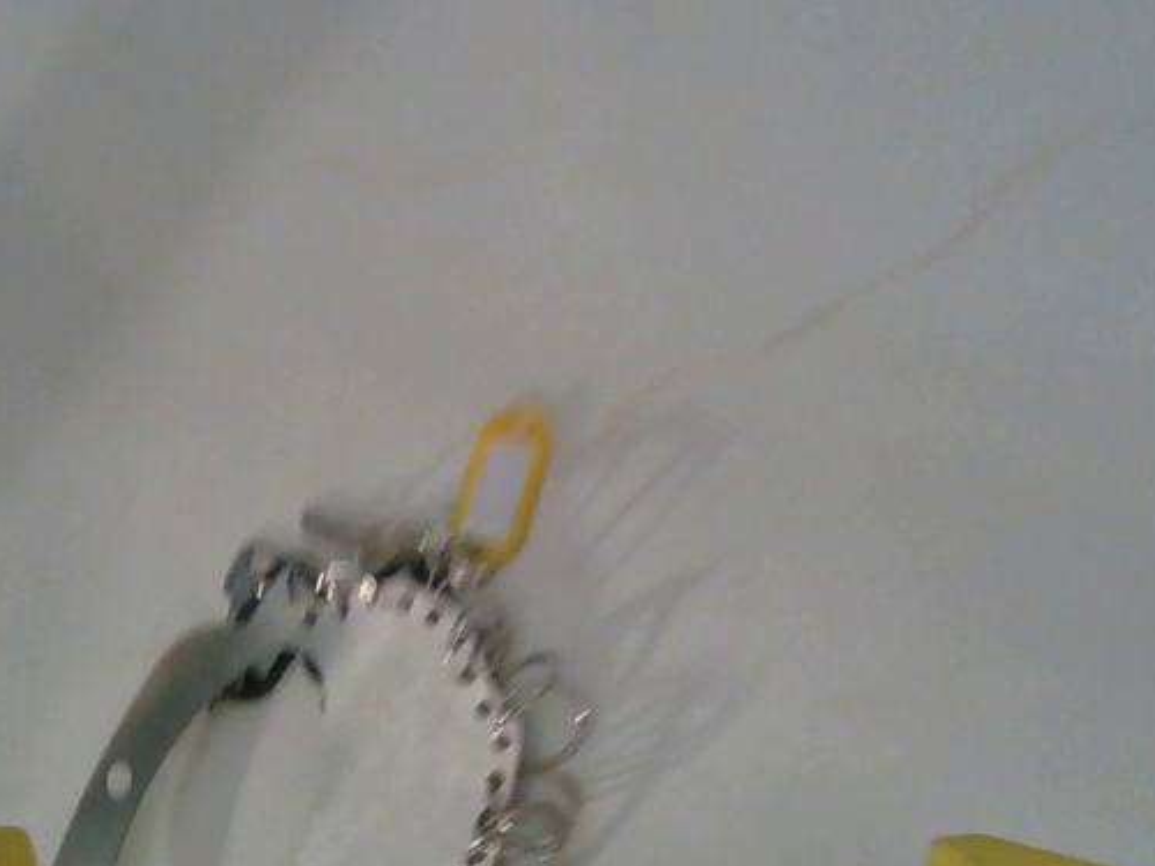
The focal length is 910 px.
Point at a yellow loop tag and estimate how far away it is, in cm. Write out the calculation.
Position in the image: (504, 483)
Edges: (478, 562), (525, 405)
Size in pixels = √((525 − 478)² + (562 − 405)²) = 164 px
True size ≈ 4.9 cm
Distance = focal length × true size / size in pixels = 910 × 4.9 / 164 = 27.2 cm
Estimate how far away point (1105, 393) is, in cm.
21.8
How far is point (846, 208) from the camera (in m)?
0.253
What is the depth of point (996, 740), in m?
0.206
